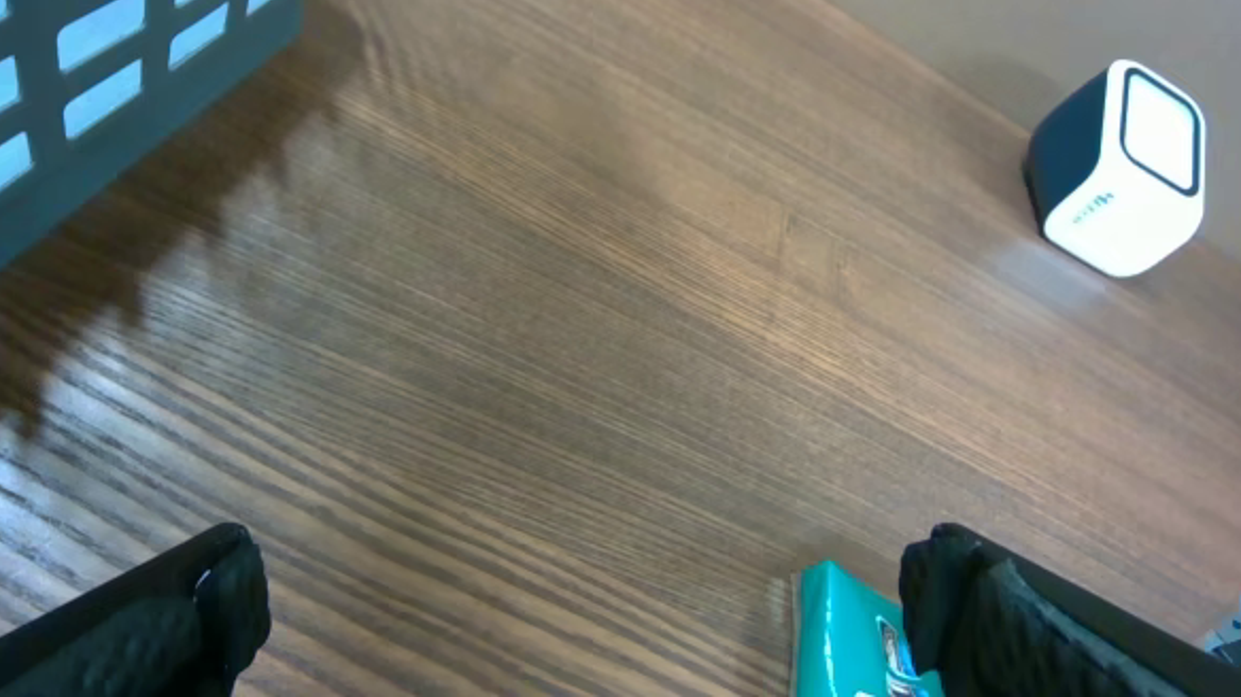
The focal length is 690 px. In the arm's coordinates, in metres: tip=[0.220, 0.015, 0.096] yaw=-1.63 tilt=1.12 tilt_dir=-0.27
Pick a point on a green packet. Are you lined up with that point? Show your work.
Green packet: pixel (851, 657)
Spot straight below the gripper: (418, 672)
Error right in the picture ≈ 0.127 m
Error up in the picture ≈ 0.010 m
Picture right, in the arm's axes = (cos(yaw), sin(yaw)) = (cos(-1.63), sin(-1.63)) = (-0.059, -0.998)
Picture up, in the arm's axes = (-sin(yaw), cos(yaw)) = (0.998, -0.059)
Move = error right × picture right + error up × picture up = 0.127 × (-0.059, -0.998) + 0.010 × (0.998, -0.059) = (0.002, -0.127) m
New position = tip + move = (0.220, 0.015) + (0.002, -0.127) = (0.222, -0.112) m
Length of the move = √(0.002² + (-0.127)²) = 0.127 m
Lined up (within 0.02 m)? 0.127 ≥ 0.02, so no
